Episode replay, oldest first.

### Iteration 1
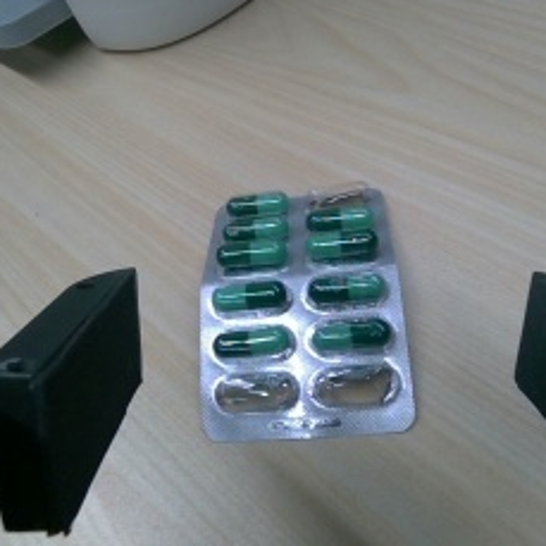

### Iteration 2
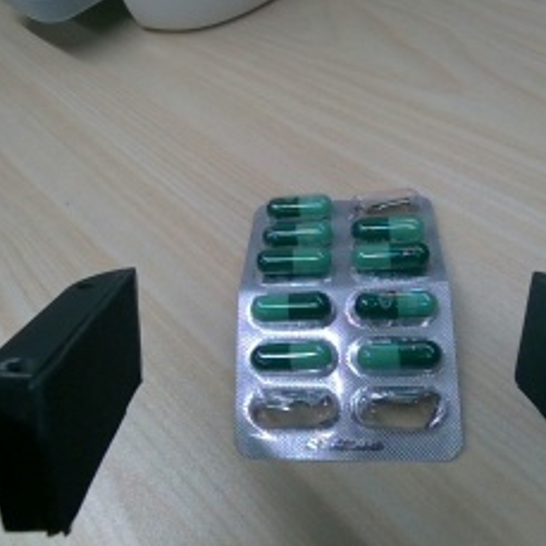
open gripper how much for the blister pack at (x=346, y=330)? Approximately 2.3 inches.
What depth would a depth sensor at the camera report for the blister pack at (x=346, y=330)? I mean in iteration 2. Approximately 5.4 inches.
